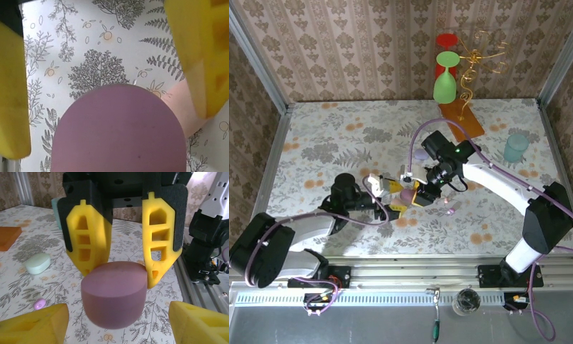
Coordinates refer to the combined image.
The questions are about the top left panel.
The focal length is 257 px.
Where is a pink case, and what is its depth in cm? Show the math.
Pixel: (188, 109)
Opposite edges: (172, 87), (198, 129)
Span in the image = sqrt((198 - 172)**2 + (129 - 87)**2) = 49 px
True span ~ 4.2 cm
Distance from the camera = focal length * true span / span in the image = 257 * 4.2 / 49 = 22.0 cm
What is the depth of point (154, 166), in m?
0.072
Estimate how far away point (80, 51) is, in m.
0.271
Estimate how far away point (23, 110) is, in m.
0.102
